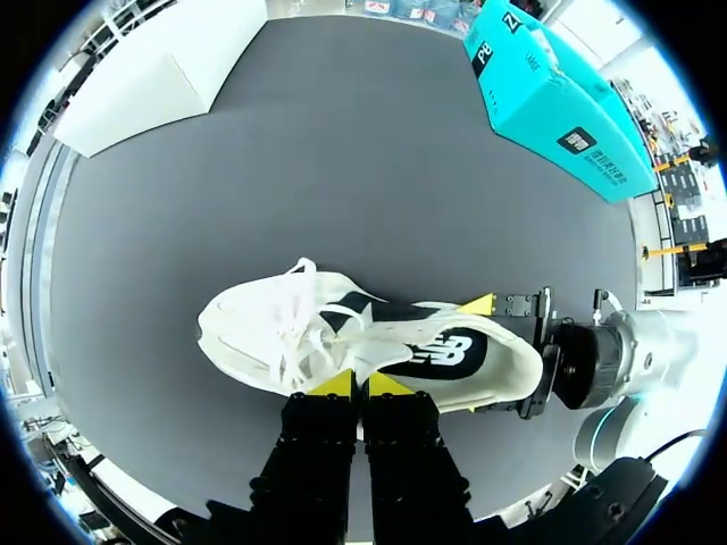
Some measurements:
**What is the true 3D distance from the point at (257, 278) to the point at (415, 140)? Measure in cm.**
23.8 centimetres

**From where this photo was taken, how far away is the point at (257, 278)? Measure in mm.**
226 millimetres

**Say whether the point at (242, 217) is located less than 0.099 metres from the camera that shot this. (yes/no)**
No

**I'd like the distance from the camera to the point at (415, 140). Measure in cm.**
24.9 centimetres

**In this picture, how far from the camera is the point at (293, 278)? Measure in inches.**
7.9 inches

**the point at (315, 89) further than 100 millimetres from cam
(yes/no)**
Yes

